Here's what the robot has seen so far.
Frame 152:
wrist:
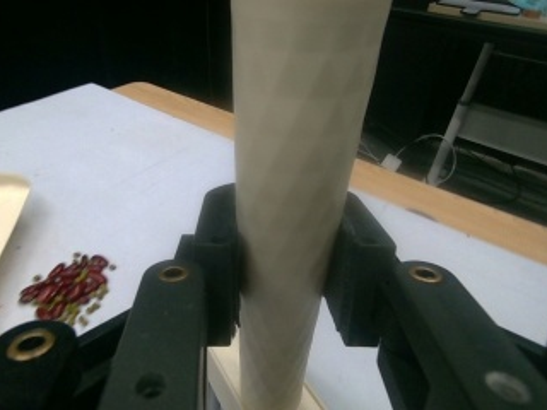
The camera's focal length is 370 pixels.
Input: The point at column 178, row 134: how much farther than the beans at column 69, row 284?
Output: 21.1cm
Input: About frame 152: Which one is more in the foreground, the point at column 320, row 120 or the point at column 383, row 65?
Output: the point at column 320, row 120
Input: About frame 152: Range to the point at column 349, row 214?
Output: 8.8cm
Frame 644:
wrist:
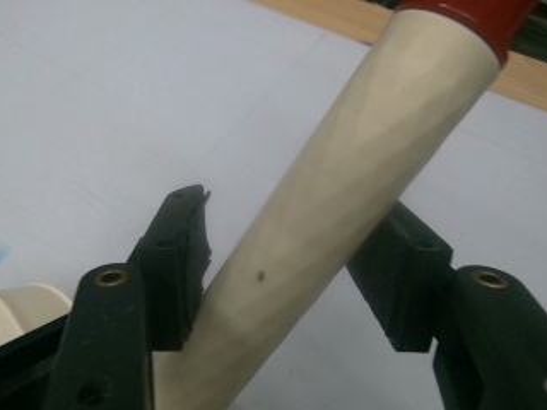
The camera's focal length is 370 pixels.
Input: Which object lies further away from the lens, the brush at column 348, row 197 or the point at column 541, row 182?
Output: the point at column 541, row 182
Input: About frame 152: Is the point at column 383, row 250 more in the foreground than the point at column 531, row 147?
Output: yep
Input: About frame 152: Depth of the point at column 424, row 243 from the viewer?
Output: 35.7cm
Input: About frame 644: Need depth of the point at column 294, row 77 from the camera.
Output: 26.6cm
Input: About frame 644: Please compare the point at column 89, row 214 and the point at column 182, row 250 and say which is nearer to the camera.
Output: the point at column 182, row 250
